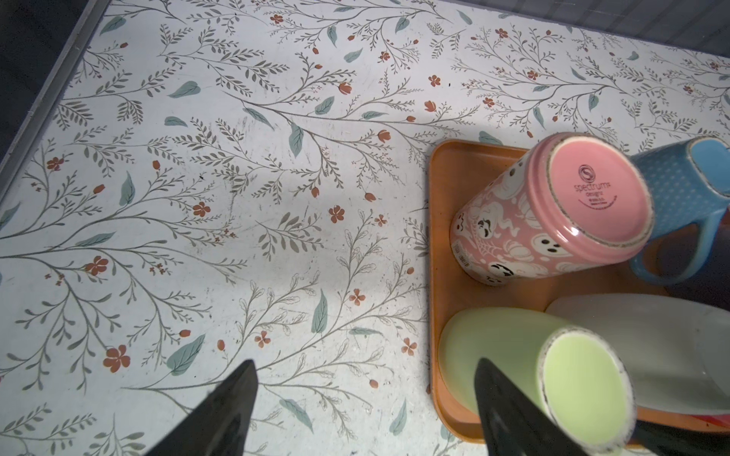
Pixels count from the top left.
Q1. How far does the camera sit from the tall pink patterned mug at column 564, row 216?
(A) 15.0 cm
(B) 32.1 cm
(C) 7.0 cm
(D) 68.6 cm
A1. (A)

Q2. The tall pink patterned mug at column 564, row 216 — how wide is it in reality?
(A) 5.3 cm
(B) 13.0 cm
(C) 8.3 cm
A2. (C)

